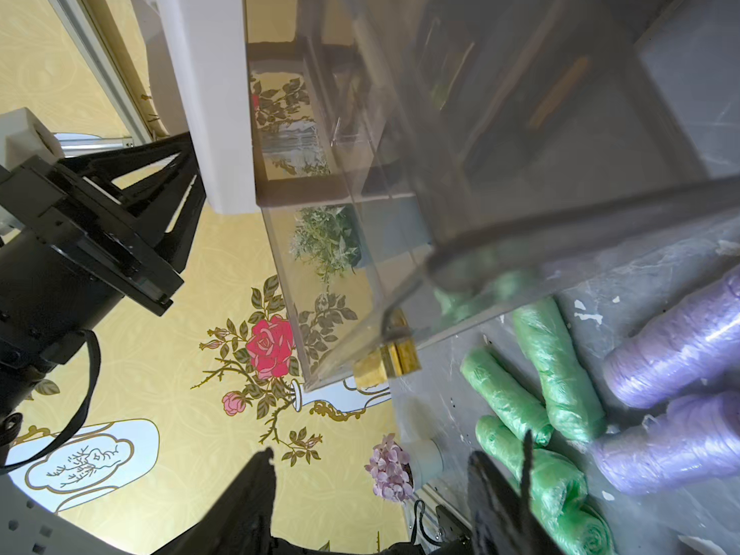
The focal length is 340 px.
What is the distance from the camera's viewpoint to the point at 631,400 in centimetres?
21.8

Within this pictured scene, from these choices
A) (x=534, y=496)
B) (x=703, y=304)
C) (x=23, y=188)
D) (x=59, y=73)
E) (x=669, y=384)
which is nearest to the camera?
(x=23, y=188)

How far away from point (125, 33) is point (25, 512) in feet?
1.782

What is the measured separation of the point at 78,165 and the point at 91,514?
74.8cm

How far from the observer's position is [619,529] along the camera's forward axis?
0.275 metres

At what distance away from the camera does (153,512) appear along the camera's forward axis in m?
0.654

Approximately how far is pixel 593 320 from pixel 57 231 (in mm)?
340

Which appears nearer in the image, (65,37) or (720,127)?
(720,127)

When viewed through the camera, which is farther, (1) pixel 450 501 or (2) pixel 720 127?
(1) pixel 450 501

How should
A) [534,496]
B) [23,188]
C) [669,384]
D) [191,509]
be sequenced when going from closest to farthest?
[23,188] < [669,384] < [534,496] < [191,509]

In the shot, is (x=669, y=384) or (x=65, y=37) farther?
(x=65, y=37)

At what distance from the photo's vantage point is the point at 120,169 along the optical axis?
18.3 cm

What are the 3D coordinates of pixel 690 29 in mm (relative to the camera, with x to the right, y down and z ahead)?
(172, -125, 187)

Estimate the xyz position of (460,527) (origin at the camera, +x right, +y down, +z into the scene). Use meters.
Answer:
(0.130, 0.334, 0.492)

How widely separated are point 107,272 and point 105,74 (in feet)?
1.607

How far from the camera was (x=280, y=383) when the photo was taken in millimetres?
751

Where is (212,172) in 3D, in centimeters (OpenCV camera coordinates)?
(-9.1, -5.7, 19.4)

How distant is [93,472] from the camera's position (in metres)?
0.631

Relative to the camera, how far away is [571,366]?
268 millimetres

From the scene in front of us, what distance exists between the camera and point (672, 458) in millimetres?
200

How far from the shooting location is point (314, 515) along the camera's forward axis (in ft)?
2.411

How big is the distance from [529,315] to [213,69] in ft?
0.870

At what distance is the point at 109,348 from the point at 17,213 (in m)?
0.661
